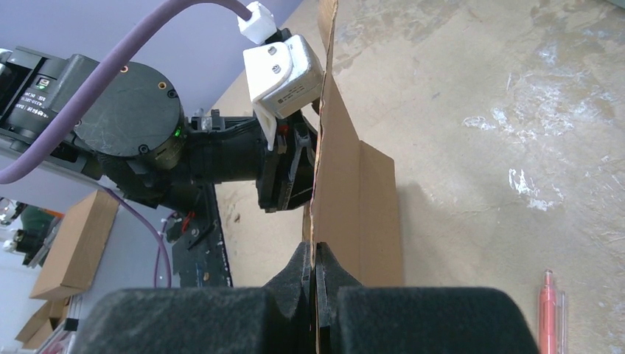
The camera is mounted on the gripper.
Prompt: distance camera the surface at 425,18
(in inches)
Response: 16.8 in

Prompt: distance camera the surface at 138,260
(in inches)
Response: 26.7 in

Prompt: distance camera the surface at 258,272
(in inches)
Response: 17.2 in

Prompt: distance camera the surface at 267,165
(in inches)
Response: 9.8 in

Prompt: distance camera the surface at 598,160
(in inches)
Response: 9.6 in

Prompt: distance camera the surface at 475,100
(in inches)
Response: 13.0 in

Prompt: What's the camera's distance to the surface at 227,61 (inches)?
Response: 29.2 in

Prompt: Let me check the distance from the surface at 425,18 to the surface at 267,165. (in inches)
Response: 13.0 in

